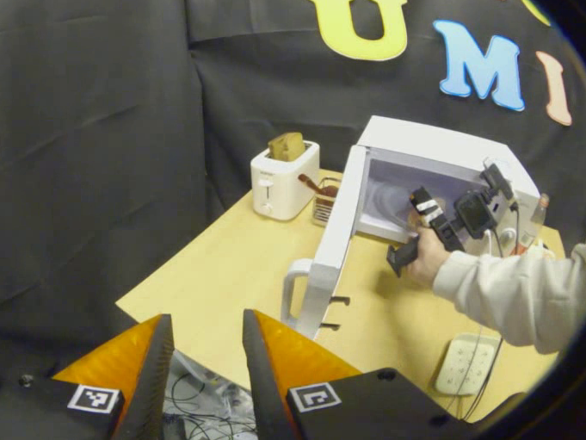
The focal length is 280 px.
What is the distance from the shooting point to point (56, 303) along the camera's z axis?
61.7cm

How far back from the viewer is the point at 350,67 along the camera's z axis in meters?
0.81

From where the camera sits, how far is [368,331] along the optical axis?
1.587ft

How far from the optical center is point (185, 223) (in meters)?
1.07

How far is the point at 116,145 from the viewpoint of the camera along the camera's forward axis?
2.251ft

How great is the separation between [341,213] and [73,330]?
3.341 feet

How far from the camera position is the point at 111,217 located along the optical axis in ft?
2.45

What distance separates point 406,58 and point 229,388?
1617 mm

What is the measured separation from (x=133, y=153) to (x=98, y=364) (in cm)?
86.6

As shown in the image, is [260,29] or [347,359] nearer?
[347,359]

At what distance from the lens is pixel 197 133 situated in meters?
0.98

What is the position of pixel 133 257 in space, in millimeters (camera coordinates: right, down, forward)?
(-572, 167, 877)

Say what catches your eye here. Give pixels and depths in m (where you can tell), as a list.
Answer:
- desk (222, 281): 0.567 m
- light sleeve (531, 290)
- small basket (325, 203): 0.715 m

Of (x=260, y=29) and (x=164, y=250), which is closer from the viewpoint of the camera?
(x=260, y=29)

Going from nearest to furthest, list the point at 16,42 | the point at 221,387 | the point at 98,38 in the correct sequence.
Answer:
the point at 16,42, the point at 98,38, the point at 221,387

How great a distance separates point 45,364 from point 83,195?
0.80 metres

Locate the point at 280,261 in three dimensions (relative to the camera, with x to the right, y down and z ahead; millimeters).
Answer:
(-25, 109, 635)

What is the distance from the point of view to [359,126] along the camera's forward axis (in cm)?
93.9
